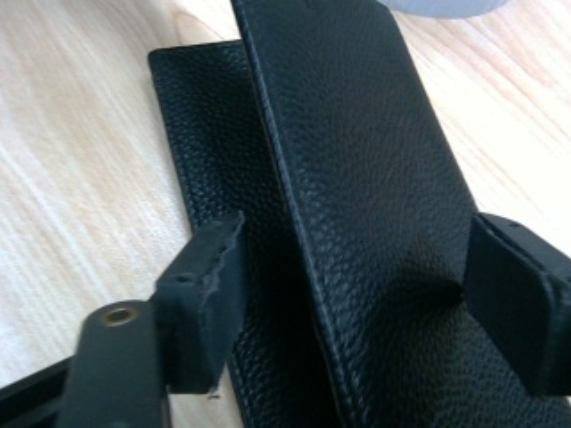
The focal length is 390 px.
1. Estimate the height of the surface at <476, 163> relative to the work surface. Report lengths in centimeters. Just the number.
0.0
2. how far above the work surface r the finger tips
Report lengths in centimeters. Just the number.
2.5
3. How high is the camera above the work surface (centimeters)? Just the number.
12.8
